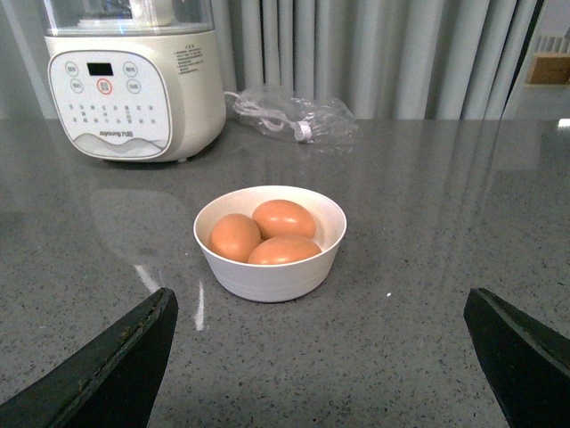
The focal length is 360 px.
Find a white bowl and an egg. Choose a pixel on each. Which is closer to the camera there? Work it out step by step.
White bowl: pixel (276, 283), depth ≈ 23.9 cm
Egg: pixel (278, 218), depth ≈ 29.2 cm
Compare the depths: 23.9 < 29.2
Closer to the camera: white bowl
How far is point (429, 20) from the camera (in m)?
0.609
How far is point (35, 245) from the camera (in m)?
0.330
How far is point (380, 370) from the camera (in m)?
0.213
